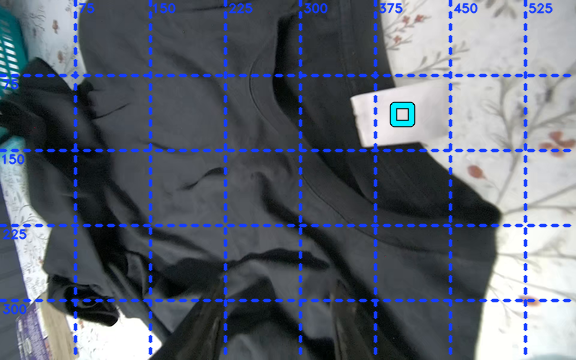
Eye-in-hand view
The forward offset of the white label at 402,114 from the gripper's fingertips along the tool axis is 7 cm.
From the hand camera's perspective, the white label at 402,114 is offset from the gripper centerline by 6 cm up.
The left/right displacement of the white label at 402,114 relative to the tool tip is 8 cm right.
